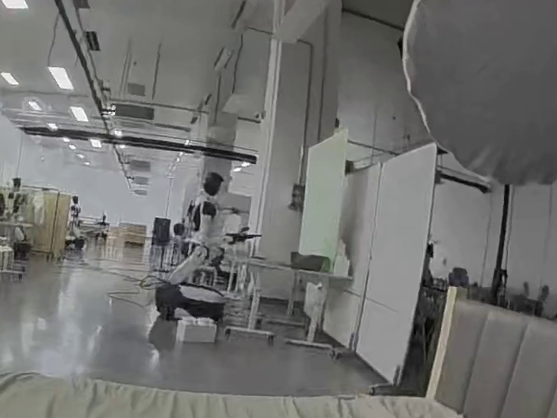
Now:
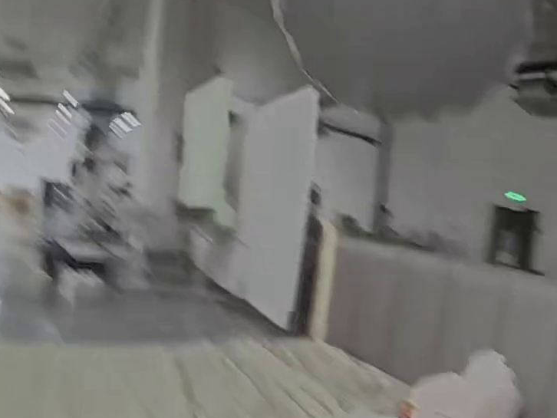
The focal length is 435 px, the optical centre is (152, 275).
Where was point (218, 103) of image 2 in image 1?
[336, 152]
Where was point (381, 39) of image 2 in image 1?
[501, 103]
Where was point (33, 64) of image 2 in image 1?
[153, 109]
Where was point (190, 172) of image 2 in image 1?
[307, 221]
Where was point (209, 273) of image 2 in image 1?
[321, 324]
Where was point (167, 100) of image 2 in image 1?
[285, 148]
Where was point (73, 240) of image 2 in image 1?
[188, 283]
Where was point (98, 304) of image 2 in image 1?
[207, 346]
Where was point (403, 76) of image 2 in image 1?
[522, 140]
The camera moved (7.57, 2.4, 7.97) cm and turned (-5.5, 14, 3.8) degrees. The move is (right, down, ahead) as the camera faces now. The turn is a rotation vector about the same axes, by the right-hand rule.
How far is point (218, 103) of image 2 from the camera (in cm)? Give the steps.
In image 1: (336, 152)
Lens distortion: too large to triangulate
Depth ≈ 411.2 cm
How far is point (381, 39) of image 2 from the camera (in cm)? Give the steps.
In image 1: (501, 103)
Lens distortion: too large to triangulate
Depth ≈ 110.2 cm
